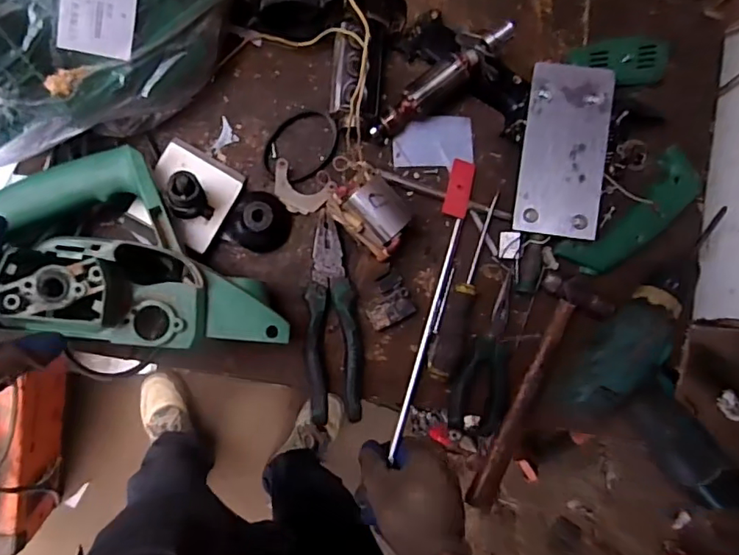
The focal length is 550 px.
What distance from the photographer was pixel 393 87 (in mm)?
539

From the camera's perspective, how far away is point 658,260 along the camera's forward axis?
0.59m

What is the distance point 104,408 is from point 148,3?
3.514 feet

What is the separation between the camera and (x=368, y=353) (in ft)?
1.72

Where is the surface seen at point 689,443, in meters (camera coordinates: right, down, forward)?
(0.300, 0.156, 0.545)

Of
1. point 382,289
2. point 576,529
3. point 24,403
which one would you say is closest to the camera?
point 382,289

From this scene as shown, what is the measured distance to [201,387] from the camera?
1.24 metres

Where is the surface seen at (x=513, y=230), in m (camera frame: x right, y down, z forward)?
(0.139, -0.045, 0.546)

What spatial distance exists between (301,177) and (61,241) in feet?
0.72

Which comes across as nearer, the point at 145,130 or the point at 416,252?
the point at 145,130

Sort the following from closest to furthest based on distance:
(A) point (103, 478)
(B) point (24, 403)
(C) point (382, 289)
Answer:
(C) point (382, 289)
(B) point (24, 403)
(A) point (103, 478)

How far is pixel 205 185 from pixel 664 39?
1.642 feet

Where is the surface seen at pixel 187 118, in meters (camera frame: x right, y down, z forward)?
(-0.171, -0.149, 0.500)

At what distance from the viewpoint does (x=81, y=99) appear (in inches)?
15.73

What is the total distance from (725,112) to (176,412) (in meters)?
1.11

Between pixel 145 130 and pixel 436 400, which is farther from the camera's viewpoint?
pixel 436 400

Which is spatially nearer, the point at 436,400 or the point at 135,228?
the point at 135,228

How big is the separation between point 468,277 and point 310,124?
213mm

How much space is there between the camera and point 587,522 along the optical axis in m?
1.46

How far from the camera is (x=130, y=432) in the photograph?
4.071 feet

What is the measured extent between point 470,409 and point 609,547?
1200mm

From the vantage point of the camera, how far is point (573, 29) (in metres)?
0.59

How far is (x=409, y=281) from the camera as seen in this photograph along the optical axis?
53.8 centimetres
